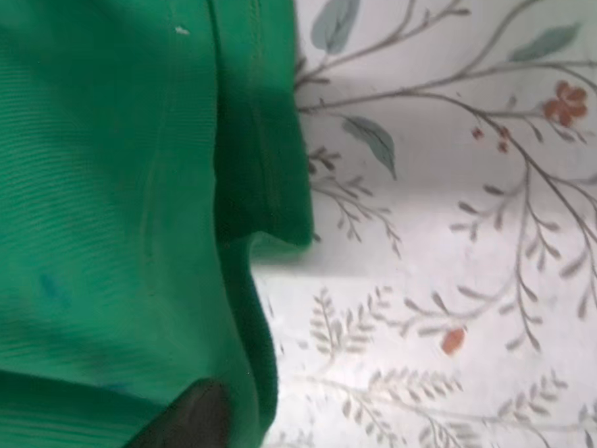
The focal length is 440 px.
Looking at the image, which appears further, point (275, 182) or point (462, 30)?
point (275, 182)

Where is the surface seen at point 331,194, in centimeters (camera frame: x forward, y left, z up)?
(17.1, -1.3, 1.1)

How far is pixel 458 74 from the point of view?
0.149 metres

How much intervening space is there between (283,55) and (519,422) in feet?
0.521

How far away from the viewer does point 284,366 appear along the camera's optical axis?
18.8 cm

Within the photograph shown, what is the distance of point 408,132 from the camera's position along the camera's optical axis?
158mm

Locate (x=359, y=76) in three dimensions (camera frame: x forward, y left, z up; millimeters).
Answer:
(160, -22, 51)

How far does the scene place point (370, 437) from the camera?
0.601ft

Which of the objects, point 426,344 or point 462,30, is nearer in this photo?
point 462,30

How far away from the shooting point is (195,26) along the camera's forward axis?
172mm

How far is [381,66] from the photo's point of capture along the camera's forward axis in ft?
0.514

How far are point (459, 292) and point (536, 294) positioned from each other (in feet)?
0.095

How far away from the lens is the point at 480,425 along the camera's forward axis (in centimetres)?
17.0

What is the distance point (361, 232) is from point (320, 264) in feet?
0.063

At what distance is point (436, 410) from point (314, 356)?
51 millimetres

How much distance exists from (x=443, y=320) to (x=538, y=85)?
0.091 metres

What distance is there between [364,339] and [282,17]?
0.118m

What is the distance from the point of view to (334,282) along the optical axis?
6.95 inches

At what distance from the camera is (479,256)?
6.23 inches

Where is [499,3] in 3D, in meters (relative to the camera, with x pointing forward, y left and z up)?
(0.140, -0.071, 0.074)
